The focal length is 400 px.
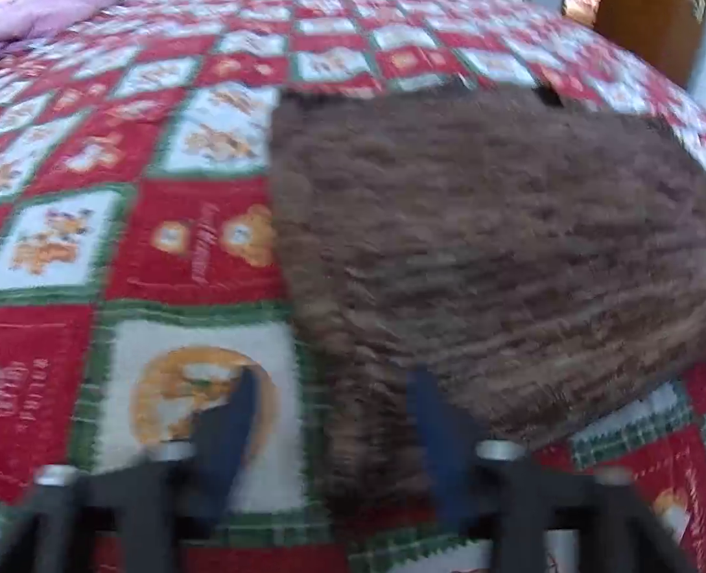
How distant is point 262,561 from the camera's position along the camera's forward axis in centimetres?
9.3

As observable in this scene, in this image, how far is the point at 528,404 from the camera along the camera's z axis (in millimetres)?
129

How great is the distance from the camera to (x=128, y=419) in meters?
0.11

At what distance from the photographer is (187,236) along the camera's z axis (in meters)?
0.18

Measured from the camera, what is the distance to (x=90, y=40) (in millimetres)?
492

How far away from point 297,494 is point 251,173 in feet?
0.57

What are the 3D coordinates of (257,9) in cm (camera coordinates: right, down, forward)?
(-16.1, -48.4, 55.5)

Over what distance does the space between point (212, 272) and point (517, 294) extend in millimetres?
131

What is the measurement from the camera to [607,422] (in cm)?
12.4

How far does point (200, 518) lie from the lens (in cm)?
6.2

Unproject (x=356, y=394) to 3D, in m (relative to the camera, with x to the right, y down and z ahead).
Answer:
(0.001, 0.036, 0.128)

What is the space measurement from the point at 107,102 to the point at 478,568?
1.379ft

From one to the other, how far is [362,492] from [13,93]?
612 millimetres

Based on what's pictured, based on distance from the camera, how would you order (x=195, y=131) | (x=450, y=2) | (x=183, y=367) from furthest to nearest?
(x=450, y=2)
(x=195, y=131)
(x=183, y=367)

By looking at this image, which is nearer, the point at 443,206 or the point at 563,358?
the point at 563,358

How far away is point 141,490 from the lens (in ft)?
0.20

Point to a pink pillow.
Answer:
(21, 21)

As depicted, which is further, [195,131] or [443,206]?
[195,131]

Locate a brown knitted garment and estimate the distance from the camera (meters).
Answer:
(507, 247), 0.168 meters
